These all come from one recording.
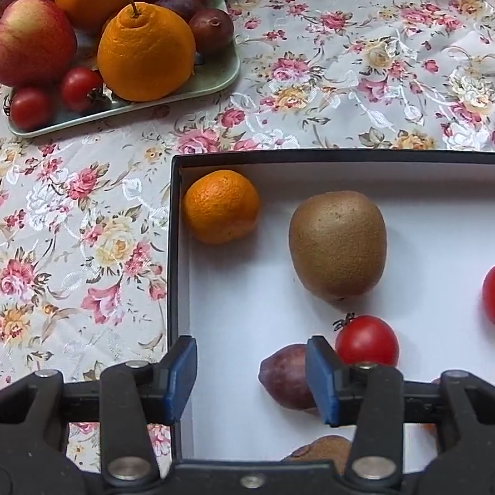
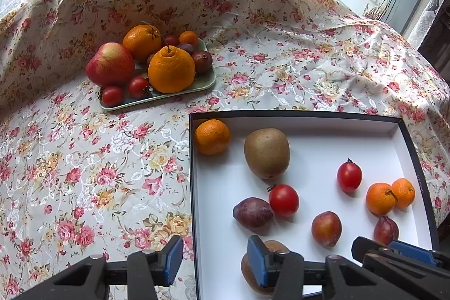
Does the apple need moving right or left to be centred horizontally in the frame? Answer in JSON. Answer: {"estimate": "right"}
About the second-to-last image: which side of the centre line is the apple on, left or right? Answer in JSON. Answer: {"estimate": "left"}
